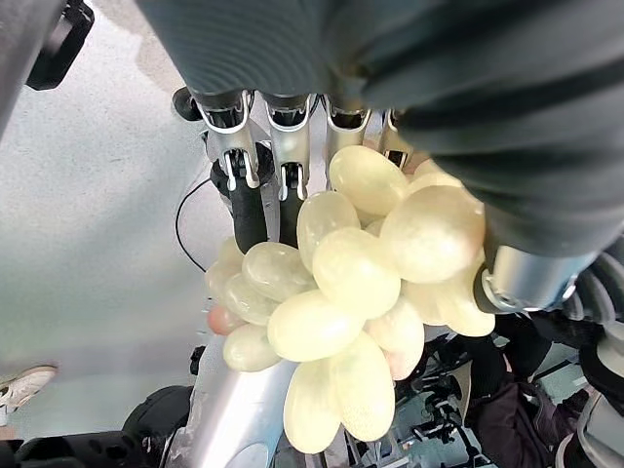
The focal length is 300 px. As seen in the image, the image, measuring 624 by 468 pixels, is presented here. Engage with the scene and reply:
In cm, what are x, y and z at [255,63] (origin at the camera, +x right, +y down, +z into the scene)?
(-1.4, -4.3, 7.0)

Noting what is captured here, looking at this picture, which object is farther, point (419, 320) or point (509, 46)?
point (419, 320)

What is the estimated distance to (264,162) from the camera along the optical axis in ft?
0.51

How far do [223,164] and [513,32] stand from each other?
0.11 meters

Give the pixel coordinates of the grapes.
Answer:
(341, 323)

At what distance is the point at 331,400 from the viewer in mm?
115

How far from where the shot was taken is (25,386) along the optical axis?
1219 mm

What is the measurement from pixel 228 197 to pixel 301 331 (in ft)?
0.25

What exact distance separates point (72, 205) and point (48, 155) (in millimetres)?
141

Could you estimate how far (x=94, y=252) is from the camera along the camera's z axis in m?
0.94

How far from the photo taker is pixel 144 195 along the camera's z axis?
0.85m

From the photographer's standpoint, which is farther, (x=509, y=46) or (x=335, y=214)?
(x=335, y=214)

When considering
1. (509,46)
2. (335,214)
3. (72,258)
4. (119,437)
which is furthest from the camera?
(72,258)

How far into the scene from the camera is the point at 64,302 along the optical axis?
1048 mm

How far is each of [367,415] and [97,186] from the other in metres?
0.94

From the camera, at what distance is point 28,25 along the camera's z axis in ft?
0.50

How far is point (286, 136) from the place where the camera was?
0.12 m

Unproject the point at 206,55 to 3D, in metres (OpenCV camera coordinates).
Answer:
(-0.025, -0.044, 0.069)
